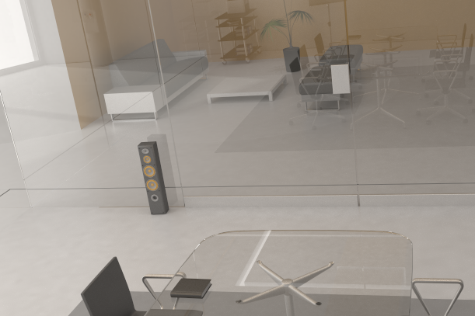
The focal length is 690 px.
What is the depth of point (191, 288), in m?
3.765
